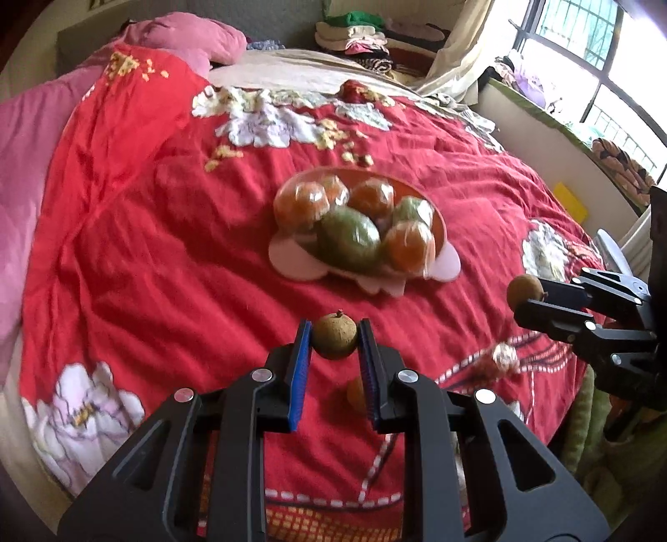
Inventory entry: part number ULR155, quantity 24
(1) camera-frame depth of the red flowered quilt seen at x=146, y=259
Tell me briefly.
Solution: About 0.163m.
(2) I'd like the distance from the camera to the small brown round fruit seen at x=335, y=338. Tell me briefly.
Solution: Depth: 0.109m.
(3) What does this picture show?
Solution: A black gripper holds a small round brown fruit over a bed with a red floral cover, where a pink dish holds several wrapped fruits, and part of another gripper holding a similar fruit is at the right.
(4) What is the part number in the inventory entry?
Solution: ULR155
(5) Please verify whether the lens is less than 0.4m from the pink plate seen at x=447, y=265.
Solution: yes
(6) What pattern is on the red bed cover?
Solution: It has large pale flowers with leaves printed on it.
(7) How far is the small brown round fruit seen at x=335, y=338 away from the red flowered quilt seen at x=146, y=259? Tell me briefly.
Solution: Best guess: 0.162m.
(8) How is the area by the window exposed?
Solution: Very bright and overexposed
